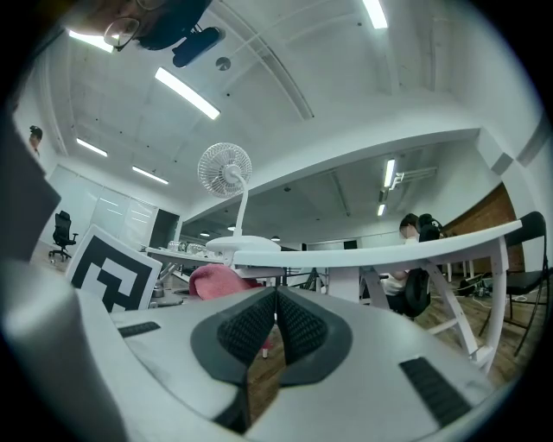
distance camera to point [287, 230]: 710 centimeters.
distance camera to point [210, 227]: 622 centimeters.
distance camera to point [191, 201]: 460 centimeters.
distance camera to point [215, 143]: 292 centimeters.
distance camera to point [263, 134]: 265 centimeters.
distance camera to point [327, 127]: 179 centimeters.
